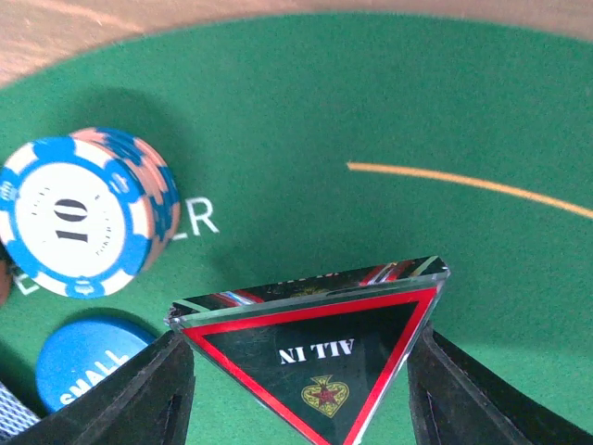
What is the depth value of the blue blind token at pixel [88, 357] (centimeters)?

11.1 cm.

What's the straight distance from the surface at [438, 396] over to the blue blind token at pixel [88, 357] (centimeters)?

10.1 cm.

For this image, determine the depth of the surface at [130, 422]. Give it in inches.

2.6 in.

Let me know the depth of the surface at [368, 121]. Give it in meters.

0.090 m.

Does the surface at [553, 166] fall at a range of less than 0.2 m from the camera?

Yes.

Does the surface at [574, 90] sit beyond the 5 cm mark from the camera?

Yes.

